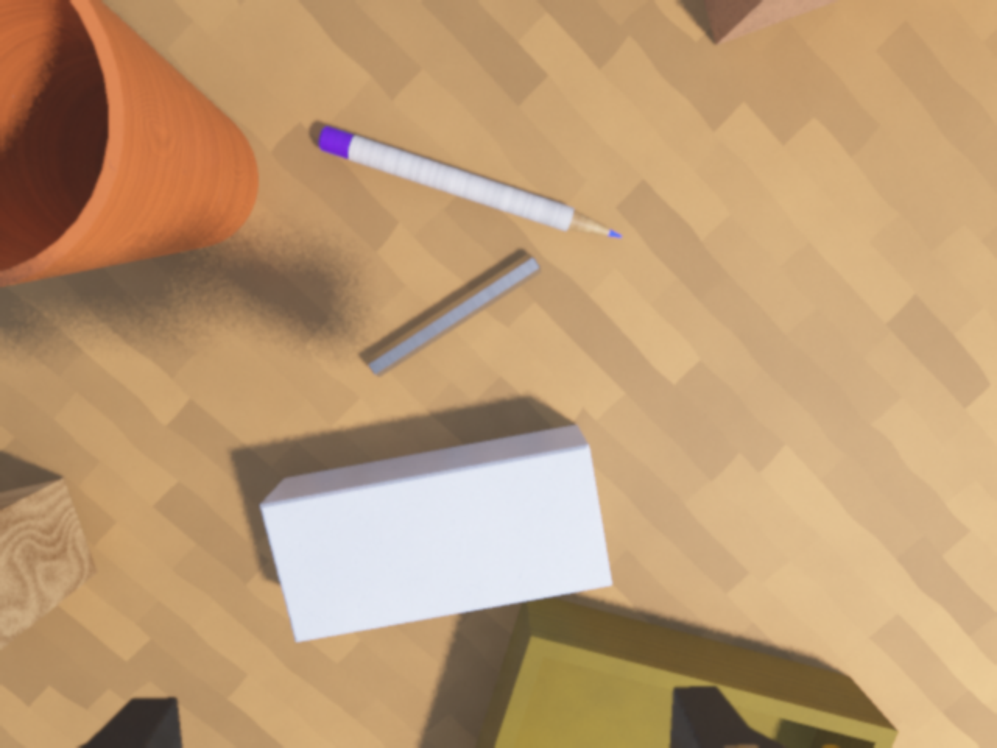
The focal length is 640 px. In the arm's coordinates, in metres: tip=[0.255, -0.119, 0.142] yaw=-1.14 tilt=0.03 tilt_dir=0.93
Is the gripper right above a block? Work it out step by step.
Block: pixel (436, 533)
Where the gripper would land: (455, 510)
Error right in the picture ~ -0.007 m
Error up in the picture ~ -0.009 m
Picture right, in the arm's axes = (cos(yaw), sin(yaw)) = (cos(-1.14), sin(-1.14)) = (0.418, -0.909)
Picture up, in the arm's axes = (-sin(yaw), cos(yaw)) = (0.909, 0.418)
Move = error right * picture right + error up * picture up = -0.007 * (0.418, -0.909) + (-0.009) * (0.909, 0.418) = (-0.011, 0.003) m
New position = tip + move = (0.255, -0.119) + (-0.011, 0.003) = (0.244, -0.116) m
Distance to move = sqrt((-0.011)**2 + 0.003**2) = 0.011 m
Lined up (within 0.02 m)? 0.011 < 0.02, so yes
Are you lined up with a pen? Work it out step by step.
Pen: pixel (457, 183)
Where the gripper would land: (455, 510)
Error right in the picture ~ 0.001 m
Error up in the picture ~ 0.119 m
Picture right, in the arm's axes = (cos(yaw), sin(yaw)) = (cos(-1.14), sin(-1.14)) = (0.418, -0.909)
Picture up, in the arm's axes = (-sin(yaw), cos(yaw)) = (0.909, 0.418)
Move = error right * picture right + error up * picture up = 0.001 * (0.418, -0.909) + 0.119 * (0.909, 0.418) = (0.109, 0.049) m
New position = tip + move = (0.255, -0.119) + (0.109, 0.049) = (0.364, -0.070) m
Distance to move = sqrt(0.109**2 + 0.049**2) = 0.120 m
Lined up (within 0.02 m)? 0.120 >= 0.02, so no
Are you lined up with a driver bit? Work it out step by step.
Driver bit: pixel (454, 315)
Where the gripper would land: (455, 510)
Error right in the picture ~ -0.001 m
Error up in the picture ~ 0.070 m
Picture right, in the arm's axes = (cos(yaw), sin(yaw)) = (cos(-1.14), sin(-1.14)) = (0.418, -0.909)
Picture up, in the arm's axes = (-sin(yaw), cos(yaw)) = (0.909, 0.418)
Move = error right * picture right + error up * picture up = -0.001 * (0.418, -0.909) + 0.070 * (0.909, 0.418) = (0.063, 0.030) m
New position = tip + move = (0.255, -0.119) + (0.063, 0.030) = (0.318, -0.089) m
Distance to move = sqrt(0.063**2 + 0.030**2) = 0.070 m
Lined up (within 0.02 m)? 0.070 >= 0.02, so no
